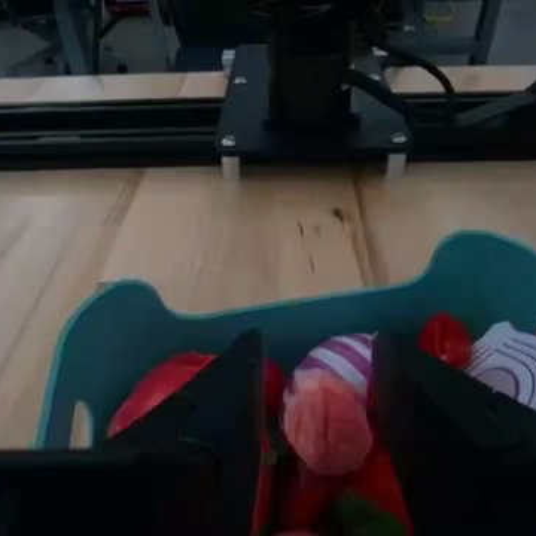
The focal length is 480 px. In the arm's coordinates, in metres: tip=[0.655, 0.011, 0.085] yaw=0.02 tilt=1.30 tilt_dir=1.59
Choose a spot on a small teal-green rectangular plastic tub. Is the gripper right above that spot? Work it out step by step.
Small teal-green rectangular plastic tub: at (490, 282)
Spot straight below the gripper: (314, 442)
Offset right in the picture ≈ 0.063 m
Offset up in the picture ≈ 0.054 m
Picture right, in the arm's axes = (cos(yaw), sin(yaw)) = (cos(0.02), sin(0.02)) = (1.000, 0.020)
Picture up, in the arm's axes = (-sin(yaw), cos(yaw)) = (-0.020, 1.000)
Move = offset right × picture right + offset up × picture up = 0.063 × (1.000, 0.020) + 0.054 × (-0.020, 1.000) = (0.062, 0.055) m
Goal = tip + move = (0.655, 0.011) + (0.062, 0.055) = (0.717, 0.066) m
Distance to move = √(0.062² + 0.055²) = 0.083 m
Lined up (within 0.02 m)? 0.083 ≥ 0.02, so no
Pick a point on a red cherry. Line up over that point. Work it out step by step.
Red cherry: at (444, 335)
Spot straight below the gripper: (314, 442)
Offset right in the picture ≈ 0.046 m
Offset up in the picture ≈ 0.039 m
Picture right, in the arm's axes = (cos(yaw), sin(yaw)) = (cos(0.02), sin(0.02)) = (1.000, 0.020)
Picture up, in the arm's axes = (-sin(yaw), cos(yaw)) = (-0.020, 1.000)
Move = offset right × picture right + offset up × picture up = 0.046 × (1.000, 0.020) + 0.039 × (-0.020, 1.000) = (0.045, 0.040) m
Goal = tip + move = (0.655, 0.011) + (0.045, 0.040) = (0.700, 0.051) m
Distance to move = √(0.045² + 0.040²) = 0.060 m
Lined up before moving (within 0.02 m)? 0.060 ≥ 0.02, so no
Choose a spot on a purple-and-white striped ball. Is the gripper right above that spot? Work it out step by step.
Purple-and-white striped ball: at (338, 356)
Spot straight below the gripper: (314, 442)
Offset right in the picture ≈ 0.010 m
Offset up in the picture ≈ 0.028 m
Picture right, in the arm's axes = (cos(yaw), sin(yaw)) = (cos(0.02), sin(0.02)) = (1.000, 0.020)
Picture up, in the arm's axes = (-sin(yaw), cos(yaw)) = (-0.020, 1.000)
Move = offset right × picture right + offset up × picture up = 0.010 × (1.000, 0.020) + 0.028 × (-0.020, 1.000) = (0.009, 0.028) m
Goal = tip + move = (0.655, 0.011) + (0.009, 0.028) = (0.664, 0.039) m
Distance to move = √(0.009² + 0.028²) = 0.029 m
Lined up (within 0.02 m)? 0.029 ≥ 0.02, so no
